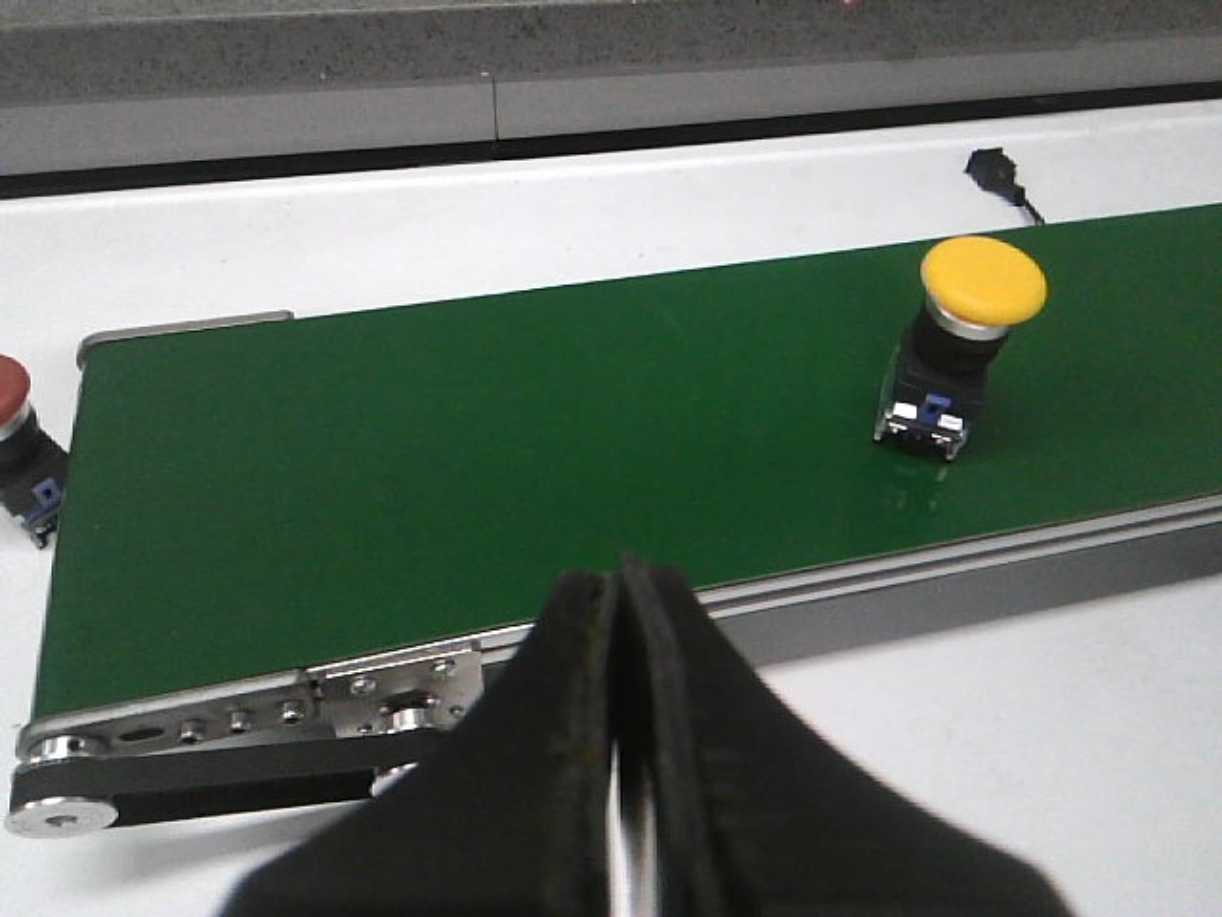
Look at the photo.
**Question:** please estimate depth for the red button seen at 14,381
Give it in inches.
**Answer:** About 13.3 inches.

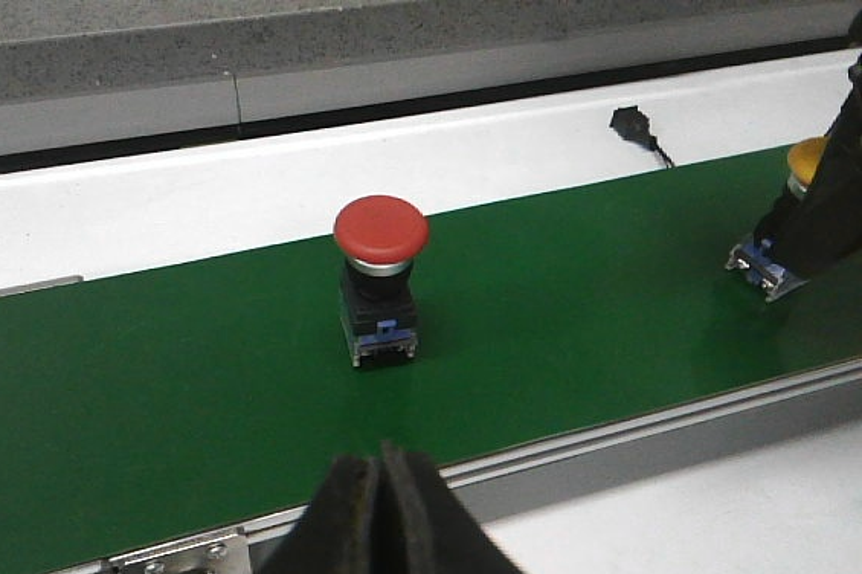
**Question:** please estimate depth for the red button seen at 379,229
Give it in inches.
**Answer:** About 11.1 inches.

